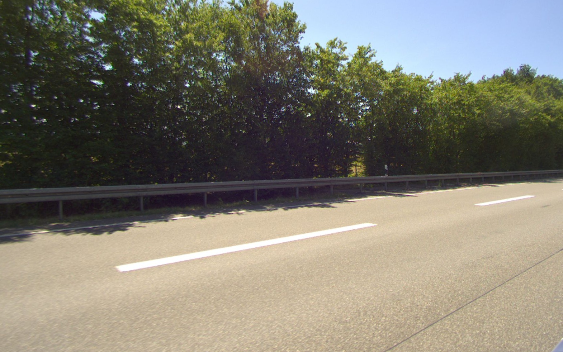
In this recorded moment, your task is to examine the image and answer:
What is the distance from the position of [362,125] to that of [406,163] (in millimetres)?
6529

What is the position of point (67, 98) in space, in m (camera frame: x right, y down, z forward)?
(-6.43, -2.25, 10.76)

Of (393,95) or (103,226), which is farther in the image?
(393,95)

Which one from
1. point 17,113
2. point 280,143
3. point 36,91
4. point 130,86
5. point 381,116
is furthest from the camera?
point 381,116

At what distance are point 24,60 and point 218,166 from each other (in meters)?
6.98

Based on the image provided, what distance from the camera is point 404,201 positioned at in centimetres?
1274

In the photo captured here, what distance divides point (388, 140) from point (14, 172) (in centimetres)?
1862

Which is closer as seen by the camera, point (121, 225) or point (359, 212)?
point (121, 225)

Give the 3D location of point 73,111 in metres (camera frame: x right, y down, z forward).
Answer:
(-6.37, -1.91, 10.95)

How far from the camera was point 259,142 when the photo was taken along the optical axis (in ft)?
48.3

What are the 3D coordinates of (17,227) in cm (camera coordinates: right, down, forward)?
(-563, 105, 777)

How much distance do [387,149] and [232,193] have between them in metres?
12.1

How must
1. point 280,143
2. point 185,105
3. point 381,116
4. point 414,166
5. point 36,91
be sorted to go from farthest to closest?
1. point 414,166
2. point 381,116
3. point 280,143
4. point 185,105
5. point 36,91

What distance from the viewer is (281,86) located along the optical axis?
14.2m

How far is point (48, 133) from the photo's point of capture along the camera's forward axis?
10.6 metres

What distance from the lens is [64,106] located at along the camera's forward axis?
37.6ft

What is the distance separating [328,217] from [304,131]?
8.05 metres

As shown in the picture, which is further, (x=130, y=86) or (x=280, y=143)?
(x=280, y=143)

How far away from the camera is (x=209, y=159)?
15289 millimetres

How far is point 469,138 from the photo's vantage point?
29.8 m

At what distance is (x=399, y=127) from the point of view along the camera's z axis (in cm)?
2225

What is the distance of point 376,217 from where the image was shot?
927 cm

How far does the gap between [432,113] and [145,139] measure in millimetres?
19291
